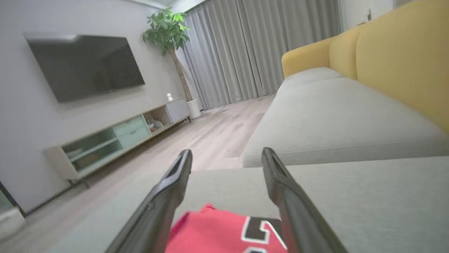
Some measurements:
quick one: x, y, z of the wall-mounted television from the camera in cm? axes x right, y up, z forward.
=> (-162.4, 90.2, 200.1)
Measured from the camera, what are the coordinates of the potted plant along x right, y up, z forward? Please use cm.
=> (-102.8, 183.0, 299.0)
